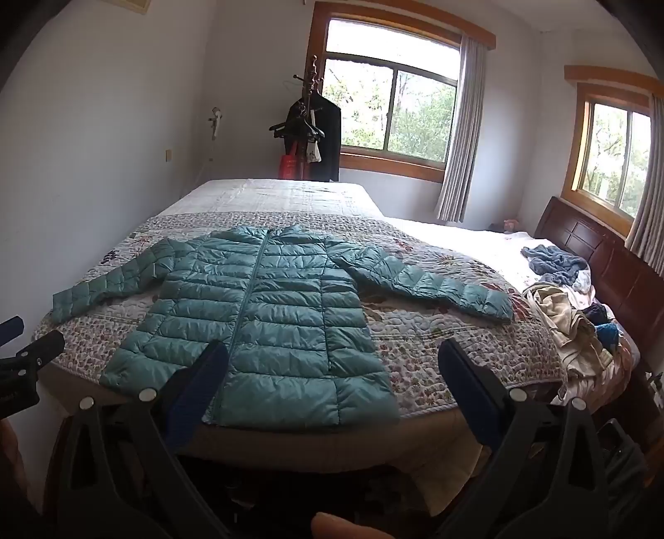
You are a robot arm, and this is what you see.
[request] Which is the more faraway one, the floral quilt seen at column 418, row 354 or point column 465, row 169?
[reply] Point column 465, row 169 is the more distant one.
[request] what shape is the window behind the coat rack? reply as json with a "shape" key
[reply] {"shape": "rectangular"}
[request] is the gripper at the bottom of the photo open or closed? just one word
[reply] open
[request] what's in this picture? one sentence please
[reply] a teal puffer jacket is spread out on a bed with a floral quilt, in a bedroom with wood-framed windows, a coat rack and some clothes piled on the right, with black gripper parts in the foreground.
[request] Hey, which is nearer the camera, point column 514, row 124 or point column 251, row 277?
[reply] That's point column 251, row 277.
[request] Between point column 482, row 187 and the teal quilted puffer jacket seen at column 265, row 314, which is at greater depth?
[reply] Point column 482, row 187 is the farther one.
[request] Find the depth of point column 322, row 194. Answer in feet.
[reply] Roughly 4.1 feet.
